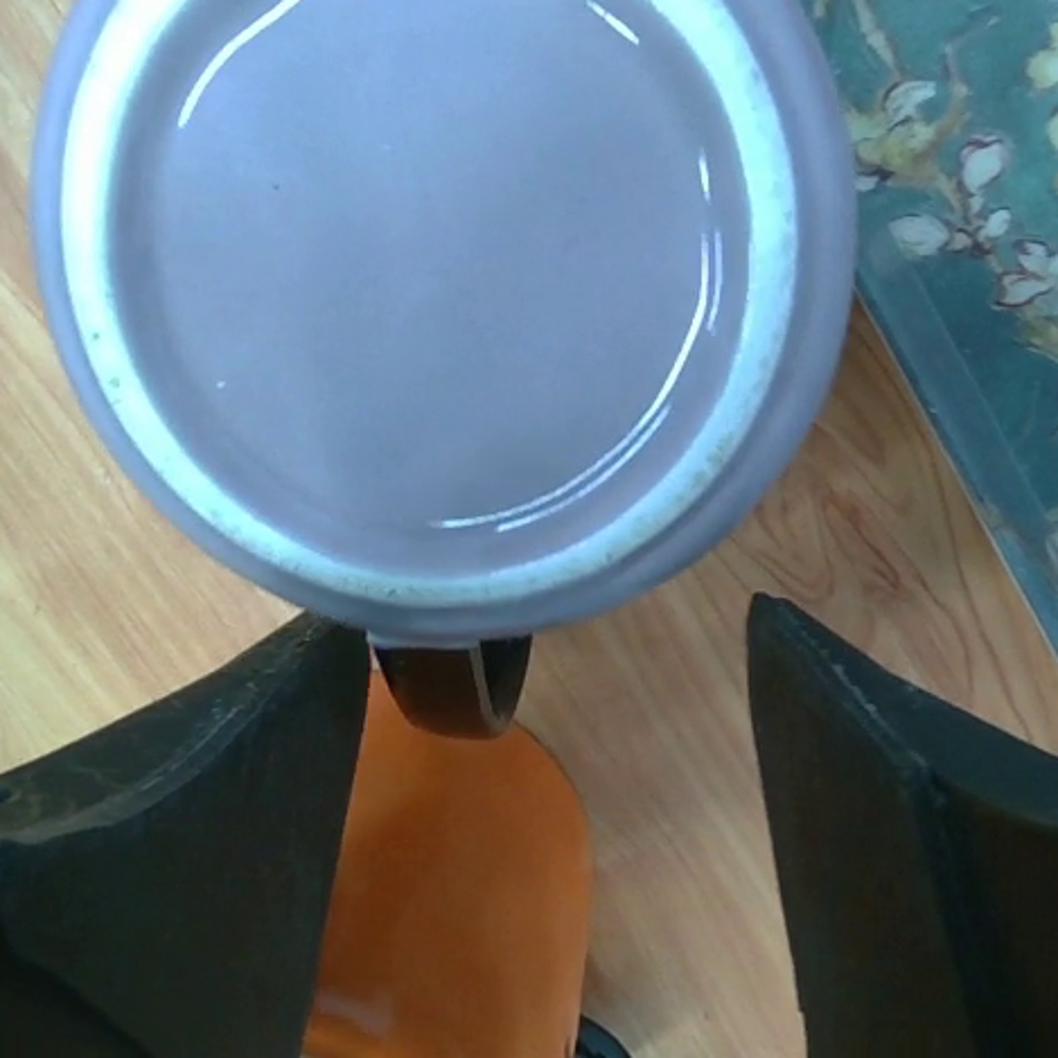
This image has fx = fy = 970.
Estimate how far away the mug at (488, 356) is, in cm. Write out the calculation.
True span ≈ 7.6 cm
Opposite edges: (59, 356), (838, 356)
Apparent span = 838 − 59 = 779 px
Depth = focal length × true span / apparent span = 970 × 7.6 / 779 = 9.5 cm
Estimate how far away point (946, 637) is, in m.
0.187
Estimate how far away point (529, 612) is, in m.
0.099
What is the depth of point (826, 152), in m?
0.086
